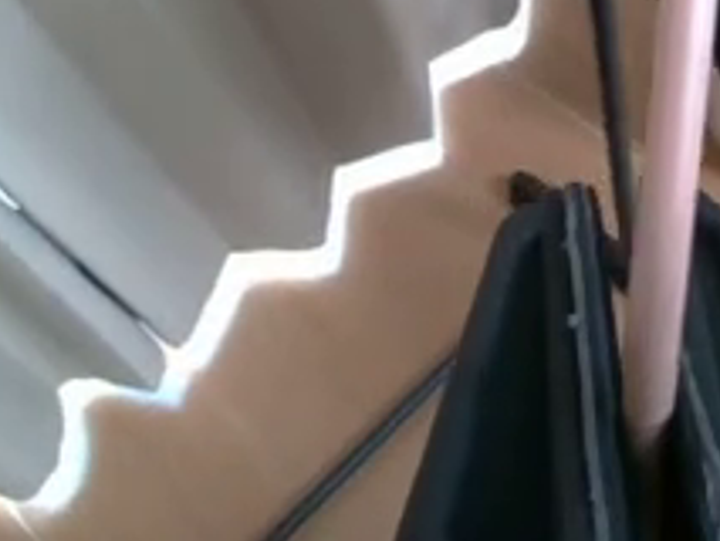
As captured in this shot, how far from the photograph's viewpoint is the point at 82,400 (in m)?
1.408

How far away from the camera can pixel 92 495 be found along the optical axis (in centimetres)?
137.6

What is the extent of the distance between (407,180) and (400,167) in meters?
0.025

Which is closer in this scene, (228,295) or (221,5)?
(221,5)

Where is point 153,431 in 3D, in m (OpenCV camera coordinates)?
(-0.243, 0.194, 1.396)

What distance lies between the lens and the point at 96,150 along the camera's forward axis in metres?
1.157

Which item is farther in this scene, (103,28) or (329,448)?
(329,448)

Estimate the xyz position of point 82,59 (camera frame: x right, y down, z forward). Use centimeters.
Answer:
(-25.5, -20.0, 109.5)

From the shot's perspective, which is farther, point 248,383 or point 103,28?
point 248,383

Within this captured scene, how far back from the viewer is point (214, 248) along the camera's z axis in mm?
1399

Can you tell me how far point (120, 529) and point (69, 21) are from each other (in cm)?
60.4

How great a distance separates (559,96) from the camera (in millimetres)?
1469

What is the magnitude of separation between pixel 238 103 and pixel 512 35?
0.460m

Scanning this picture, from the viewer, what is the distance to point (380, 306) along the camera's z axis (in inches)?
54.86

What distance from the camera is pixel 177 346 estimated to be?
1.388 meters

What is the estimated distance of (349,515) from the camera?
50.30 inches

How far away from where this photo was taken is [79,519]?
53.80 inches

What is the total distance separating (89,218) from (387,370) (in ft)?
1.284

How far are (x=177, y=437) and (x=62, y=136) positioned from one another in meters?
0.434

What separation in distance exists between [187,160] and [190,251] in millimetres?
140

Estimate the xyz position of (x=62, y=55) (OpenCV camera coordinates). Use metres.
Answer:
(-0.270, -0.200, 1.082)
